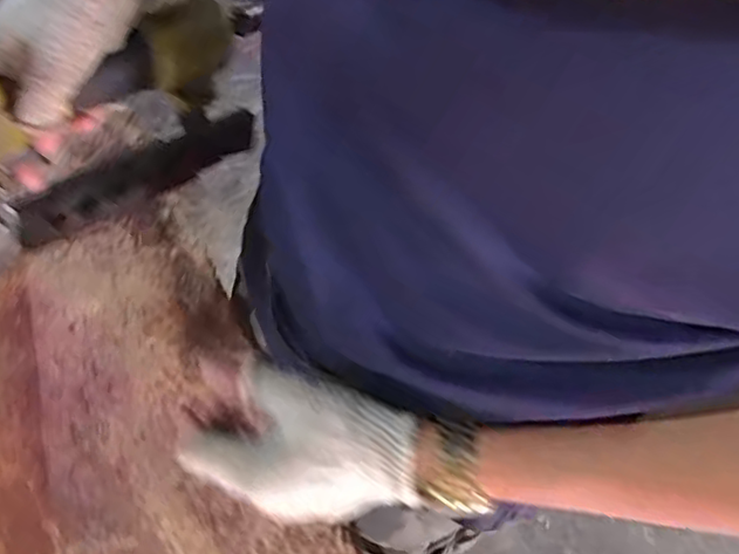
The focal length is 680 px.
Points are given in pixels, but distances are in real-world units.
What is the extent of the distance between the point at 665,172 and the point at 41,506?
54.4cm

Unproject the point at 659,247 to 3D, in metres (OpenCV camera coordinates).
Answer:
(0.084, -0.010, 0.237)

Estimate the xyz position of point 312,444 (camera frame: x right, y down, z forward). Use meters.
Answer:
(-0.037, 0.095, 0.397)

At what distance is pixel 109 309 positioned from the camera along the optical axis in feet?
1.971

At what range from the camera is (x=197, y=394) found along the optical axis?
2.000 ft

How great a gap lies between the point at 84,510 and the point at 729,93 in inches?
21.75

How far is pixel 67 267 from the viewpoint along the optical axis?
1.968 ft

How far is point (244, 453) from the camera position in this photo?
1.327ft

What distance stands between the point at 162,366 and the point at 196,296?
2.88 inches

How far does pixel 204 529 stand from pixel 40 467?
0.152 meters

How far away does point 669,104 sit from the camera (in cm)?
20.7

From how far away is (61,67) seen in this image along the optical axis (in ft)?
1.177

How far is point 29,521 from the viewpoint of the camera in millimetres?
546

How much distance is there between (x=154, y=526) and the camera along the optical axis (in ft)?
1.875

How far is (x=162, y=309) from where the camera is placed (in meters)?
0.617

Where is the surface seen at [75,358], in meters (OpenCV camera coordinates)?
(-0.270, 0.076, 0.583)
